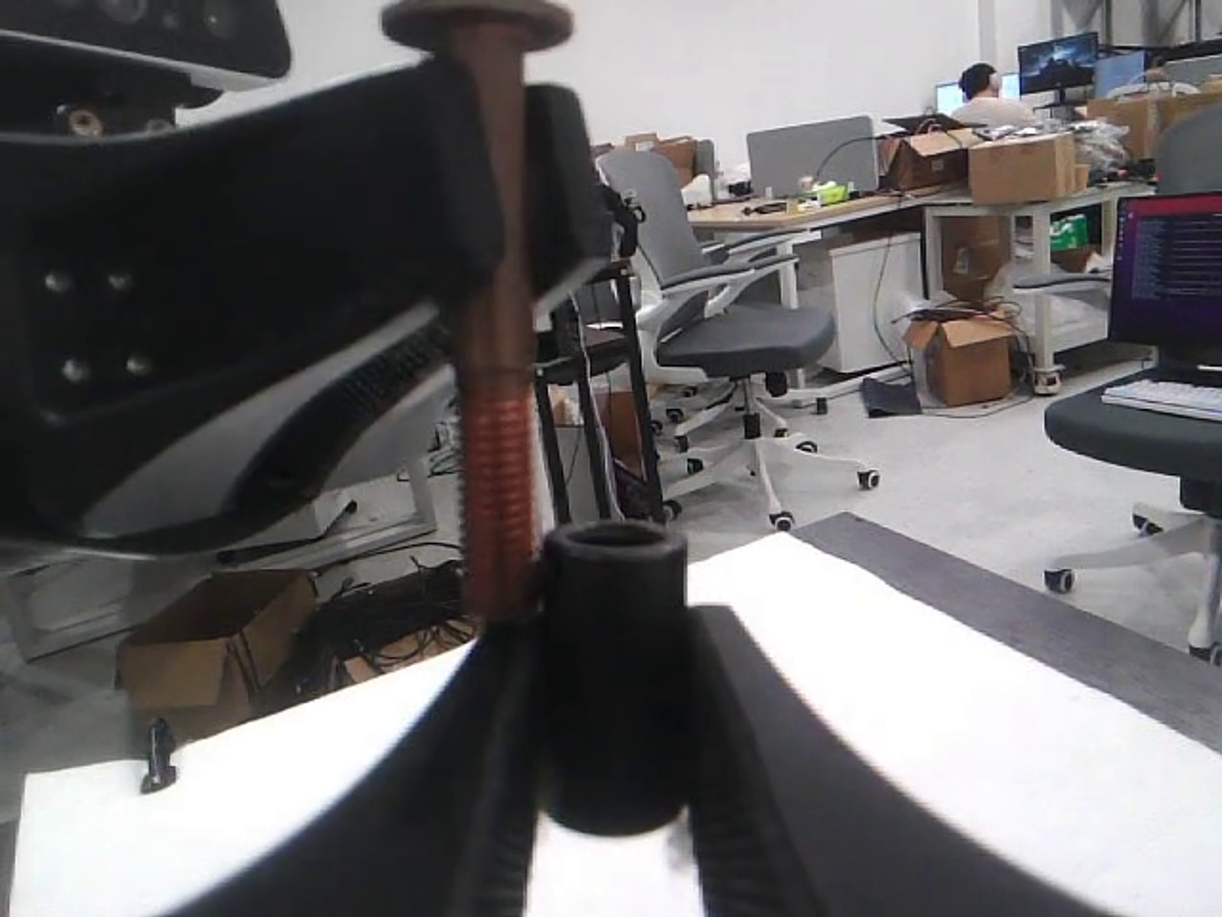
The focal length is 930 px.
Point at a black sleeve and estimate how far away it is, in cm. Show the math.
Location: (611, 669)
Endpoints: (616, 520), (616, 837)
Size in the image = 837 - 520 = 317 px
True size ≈ 3.5 cm
Depth = focal length * true size / size in the image = 930 * 3.5 / 317 = 10.3 cm
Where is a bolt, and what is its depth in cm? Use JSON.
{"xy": [499, 402], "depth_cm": 10.3}
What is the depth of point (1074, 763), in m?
0.502
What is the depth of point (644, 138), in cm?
449.5
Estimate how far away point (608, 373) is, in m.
2.668
